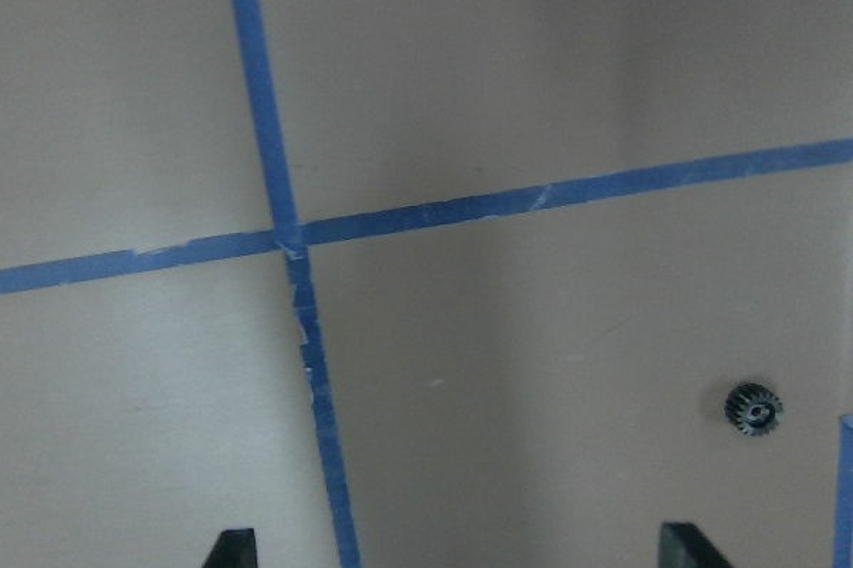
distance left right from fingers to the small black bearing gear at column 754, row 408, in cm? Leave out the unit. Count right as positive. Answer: +14.6
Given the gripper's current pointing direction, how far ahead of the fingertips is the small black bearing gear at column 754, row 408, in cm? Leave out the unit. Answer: 14.0
